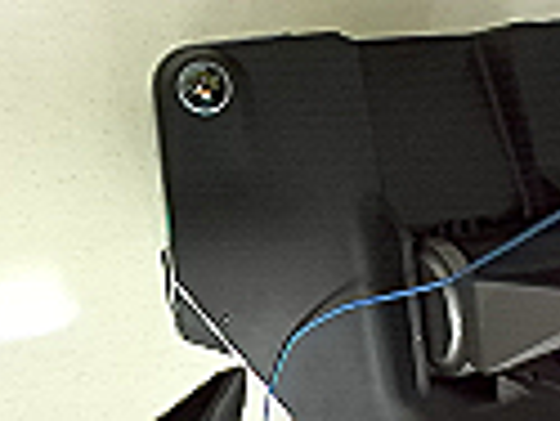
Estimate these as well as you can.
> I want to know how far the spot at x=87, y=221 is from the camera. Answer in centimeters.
67.9
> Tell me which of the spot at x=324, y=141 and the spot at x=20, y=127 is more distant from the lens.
spot at x=20, y=127
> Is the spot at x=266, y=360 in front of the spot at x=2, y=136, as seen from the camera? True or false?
true
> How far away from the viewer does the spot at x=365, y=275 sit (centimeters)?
40.1
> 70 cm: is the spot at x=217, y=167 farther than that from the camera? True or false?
false
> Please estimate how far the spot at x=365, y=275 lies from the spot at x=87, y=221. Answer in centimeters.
48.7
